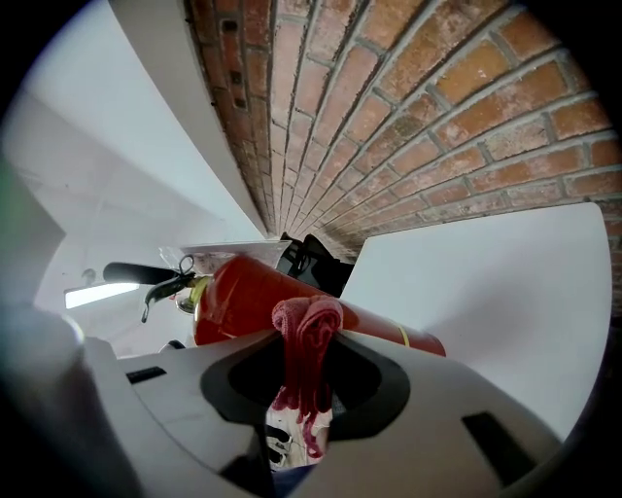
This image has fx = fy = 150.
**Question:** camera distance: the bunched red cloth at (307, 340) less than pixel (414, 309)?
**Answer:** yes

